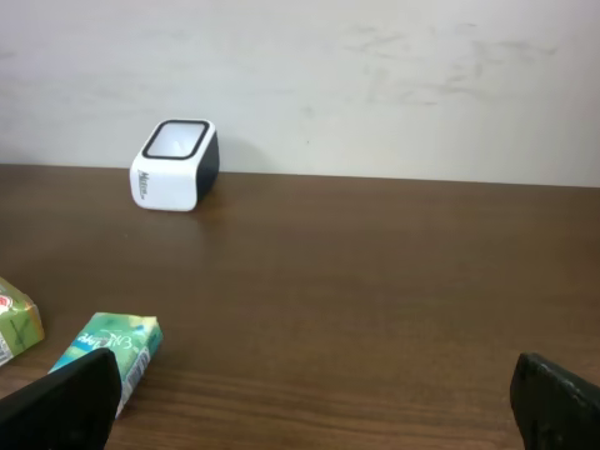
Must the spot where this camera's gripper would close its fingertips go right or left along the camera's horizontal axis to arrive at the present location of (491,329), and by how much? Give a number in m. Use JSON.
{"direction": "right", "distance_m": 0.160}

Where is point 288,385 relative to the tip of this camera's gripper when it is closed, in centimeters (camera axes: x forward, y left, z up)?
(20.0, 1.2, -8.2)

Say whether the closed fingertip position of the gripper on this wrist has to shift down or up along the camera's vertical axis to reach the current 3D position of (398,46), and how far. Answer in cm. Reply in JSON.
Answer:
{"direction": "up", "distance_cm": 26.7}

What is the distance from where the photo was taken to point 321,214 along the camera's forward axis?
1.714 ft

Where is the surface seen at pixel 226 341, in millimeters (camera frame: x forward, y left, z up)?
(335, 60, -96)

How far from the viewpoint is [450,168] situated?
1.949 feet

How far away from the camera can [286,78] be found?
1.865 feet

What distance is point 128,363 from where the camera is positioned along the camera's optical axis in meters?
0.283

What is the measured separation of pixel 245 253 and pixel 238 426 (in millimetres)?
207

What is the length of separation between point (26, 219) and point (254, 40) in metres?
0.378

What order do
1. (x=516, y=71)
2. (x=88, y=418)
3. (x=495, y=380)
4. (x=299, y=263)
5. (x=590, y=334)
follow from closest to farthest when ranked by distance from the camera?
1. (x=88, y=418)
2. (x=495, y=380)
3. (x=590, y=334)
4. (x=299, y=263)
5. (x=516, y=71)

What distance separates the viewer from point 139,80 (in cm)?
60.4

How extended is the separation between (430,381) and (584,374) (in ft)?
0.384

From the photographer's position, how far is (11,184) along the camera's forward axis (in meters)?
0.629

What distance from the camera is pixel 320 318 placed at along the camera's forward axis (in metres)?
0.355

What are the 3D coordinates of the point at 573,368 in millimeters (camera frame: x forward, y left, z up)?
(300, -209, -109)

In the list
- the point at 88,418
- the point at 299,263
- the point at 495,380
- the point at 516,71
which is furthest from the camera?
the point at 516,71

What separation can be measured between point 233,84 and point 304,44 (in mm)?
118

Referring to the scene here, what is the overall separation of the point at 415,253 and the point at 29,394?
16.02 inches

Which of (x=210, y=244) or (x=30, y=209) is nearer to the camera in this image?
(x=210, y=244)

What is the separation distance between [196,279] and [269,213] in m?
0.152

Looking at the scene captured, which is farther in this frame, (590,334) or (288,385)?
(590,334)

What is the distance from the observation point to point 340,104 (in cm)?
57.4

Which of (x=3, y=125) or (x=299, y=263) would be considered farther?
(x=3, y=125)

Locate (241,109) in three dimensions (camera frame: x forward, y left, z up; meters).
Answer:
(0.602, 0.085, 0.171)

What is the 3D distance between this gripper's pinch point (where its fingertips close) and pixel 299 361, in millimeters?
231

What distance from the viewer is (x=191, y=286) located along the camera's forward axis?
0.400 metres
